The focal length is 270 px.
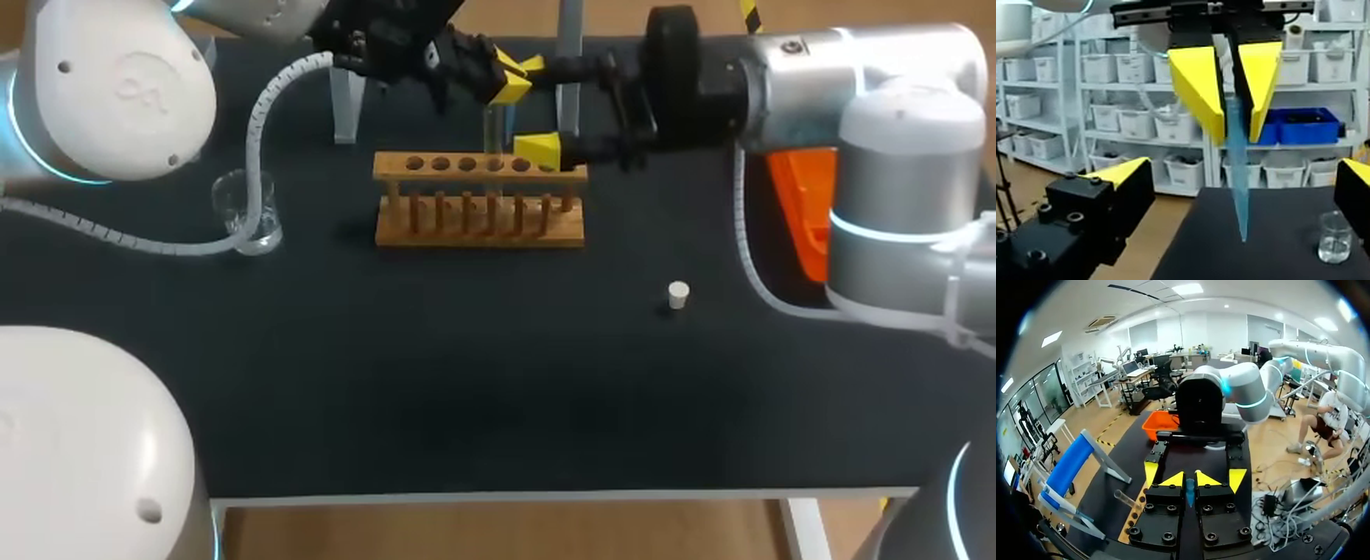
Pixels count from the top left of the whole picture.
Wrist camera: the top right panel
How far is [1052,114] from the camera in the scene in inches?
119.64

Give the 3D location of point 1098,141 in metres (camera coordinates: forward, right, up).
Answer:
(2.609, -0.853, -0.049)

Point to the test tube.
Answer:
(1237, 160)

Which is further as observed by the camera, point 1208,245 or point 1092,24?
point 1092,24

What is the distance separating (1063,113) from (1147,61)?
0.973 metres

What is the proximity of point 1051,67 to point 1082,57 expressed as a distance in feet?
1.327

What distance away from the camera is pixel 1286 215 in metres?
0.582

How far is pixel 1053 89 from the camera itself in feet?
9.711

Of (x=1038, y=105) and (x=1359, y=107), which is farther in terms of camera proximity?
(x=1038, y=105)

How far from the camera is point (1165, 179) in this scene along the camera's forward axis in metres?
2.331

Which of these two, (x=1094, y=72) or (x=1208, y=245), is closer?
(x=1208, y=245)

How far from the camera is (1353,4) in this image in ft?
4.444

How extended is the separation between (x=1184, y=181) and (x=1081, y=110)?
109.0 centimetres

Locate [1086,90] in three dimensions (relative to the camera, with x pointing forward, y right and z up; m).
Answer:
(2.598, -0.999, 0.444)

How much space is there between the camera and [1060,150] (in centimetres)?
289.0

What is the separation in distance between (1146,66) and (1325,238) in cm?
190.3

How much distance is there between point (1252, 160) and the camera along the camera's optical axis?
82.71 inches

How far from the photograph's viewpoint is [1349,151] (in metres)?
1.945
